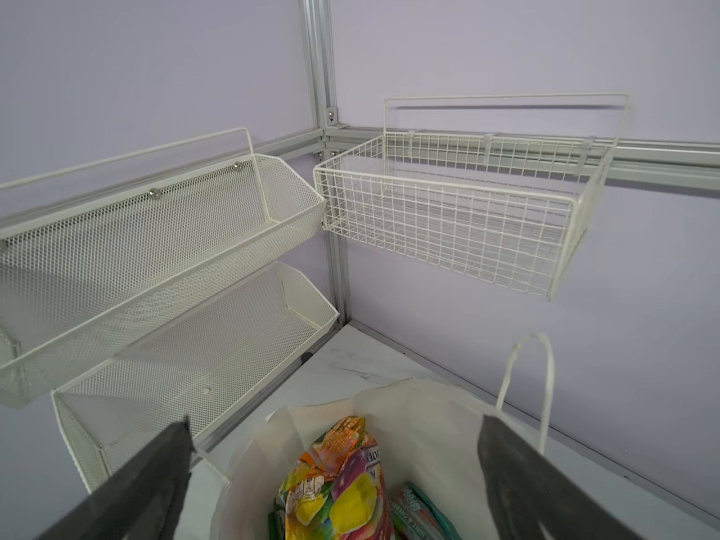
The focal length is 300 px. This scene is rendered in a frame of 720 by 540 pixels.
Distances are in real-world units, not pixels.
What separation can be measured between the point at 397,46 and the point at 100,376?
550mm

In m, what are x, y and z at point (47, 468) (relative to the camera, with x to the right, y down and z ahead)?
(-0.393, 0.234, 0.348)

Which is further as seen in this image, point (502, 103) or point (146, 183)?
point (502, 103)

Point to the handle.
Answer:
(549, 388)

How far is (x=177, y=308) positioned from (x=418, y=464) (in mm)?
307

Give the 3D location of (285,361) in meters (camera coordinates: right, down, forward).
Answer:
(-0.099, 0.111, 0.390)

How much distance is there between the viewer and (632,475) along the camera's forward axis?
463 mm

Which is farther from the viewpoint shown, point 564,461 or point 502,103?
point 564,461

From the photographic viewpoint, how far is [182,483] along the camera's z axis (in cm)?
8.6

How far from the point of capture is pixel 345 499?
9.70 inches

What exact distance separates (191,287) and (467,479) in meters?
0.308

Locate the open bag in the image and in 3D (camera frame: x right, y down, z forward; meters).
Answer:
(418, 402), at (0.052, 0.114, 0.289)

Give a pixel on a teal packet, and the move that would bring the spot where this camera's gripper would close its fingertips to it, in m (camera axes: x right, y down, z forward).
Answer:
(418, 514), offset (0.074, 0.208, 0.261)

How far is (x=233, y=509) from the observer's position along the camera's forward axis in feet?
0.697

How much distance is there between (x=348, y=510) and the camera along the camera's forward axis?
0.805ft

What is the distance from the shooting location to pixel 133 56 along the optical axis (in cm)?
30.0

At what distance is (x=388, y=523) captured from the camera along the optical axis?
0.279 metres

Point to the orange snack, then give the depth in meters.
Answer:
(337, 472), 0.256 meters

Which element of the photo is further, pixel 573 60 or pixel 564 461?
pixel 564 461

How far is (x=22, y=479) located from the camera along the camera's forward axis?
33.0 centimetres

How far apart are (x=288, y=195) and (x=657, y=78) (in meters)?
0.385
